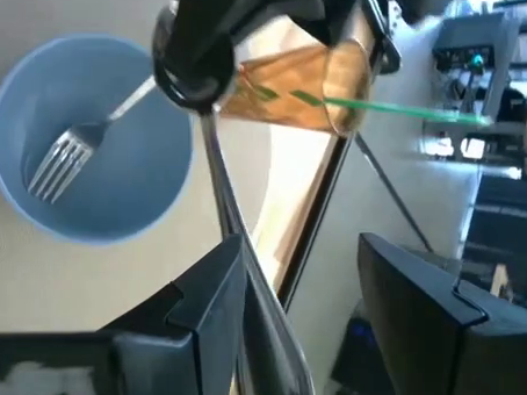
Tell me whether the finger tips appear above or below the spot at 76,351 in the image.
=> Above.
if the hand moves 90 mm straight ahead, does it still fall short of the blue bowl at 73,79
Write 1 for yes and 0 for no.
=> 1
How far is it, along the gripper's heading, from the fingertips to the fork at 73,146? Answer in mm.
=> 198 mm.
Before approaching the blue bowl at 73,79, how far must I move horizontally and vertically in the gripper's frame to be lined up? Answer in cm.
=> Left: 16.2 cm / up: 3.5 cm.
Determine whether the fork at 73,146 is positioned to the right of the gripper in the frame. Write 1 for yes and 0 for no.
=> 0
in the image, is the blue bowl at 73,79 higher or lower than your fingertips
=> Higher.
